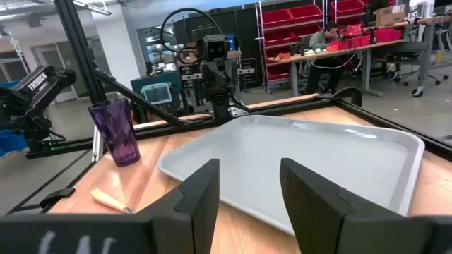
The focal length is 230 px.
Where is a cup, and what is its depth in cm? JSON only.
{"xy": [109, 112], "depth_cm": 51.5}
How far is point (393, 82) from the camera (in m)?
3.880
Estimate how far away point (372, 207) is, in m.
0.060
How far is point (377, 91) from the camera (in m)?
3.521
